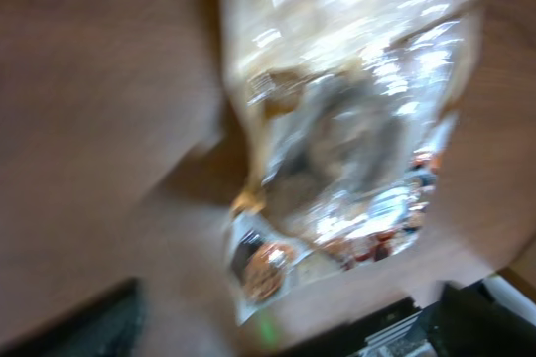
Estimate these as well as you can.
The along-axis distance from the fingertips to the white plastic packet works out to 0.083 meters.
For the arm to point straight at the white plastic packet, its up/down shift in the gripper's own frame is 0.055 meters up.
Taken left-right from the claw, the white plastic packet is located 0.026 meters to the right.
